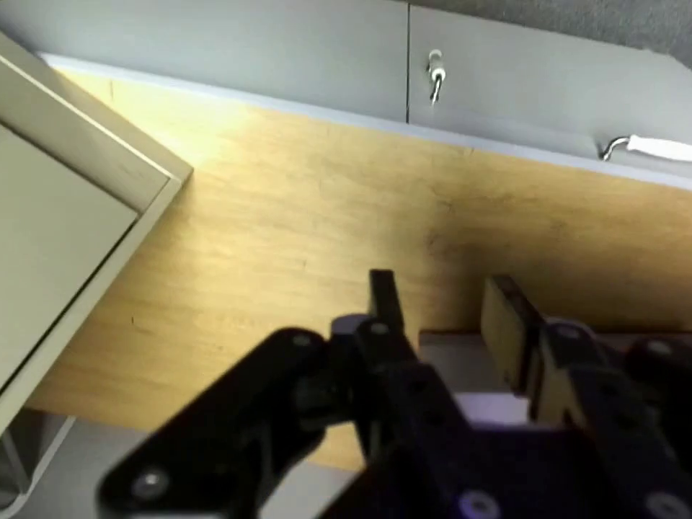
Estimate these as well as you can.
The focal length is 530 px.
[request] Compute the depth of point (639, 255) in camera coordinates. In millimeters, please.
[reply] 630
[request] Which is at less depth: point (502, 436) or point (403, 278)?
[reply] point (502, 436)
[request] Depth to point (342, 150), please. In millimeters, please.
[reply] 559
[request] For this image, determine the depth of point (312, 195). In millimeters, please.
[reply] 607
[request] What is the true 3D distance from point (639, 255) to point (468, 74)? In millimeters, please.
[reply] 399
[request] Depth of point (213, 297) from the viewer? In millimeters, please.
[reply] 744
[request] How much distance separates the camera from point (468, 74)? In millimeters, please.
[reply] 857
